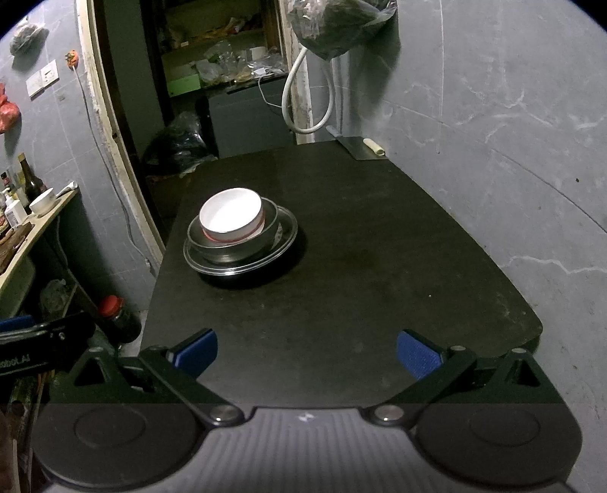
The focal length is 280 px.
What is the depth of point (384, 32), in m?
0.436
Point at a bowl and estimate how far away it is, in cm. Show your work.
Position in the image: (232, 212)
Endpoints: (202, 229), (261, 202)
Apparent size = sqrt((261 - 202)^2 + (229 - 202)^2) = 65 px
Real size: about 8.5 cm
Depth = focal length * real size / apparent size = 280 * 8.5 / 65 = 36.6 cm
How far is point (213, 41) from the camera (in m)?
1.545
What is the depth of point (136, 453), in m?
0.036
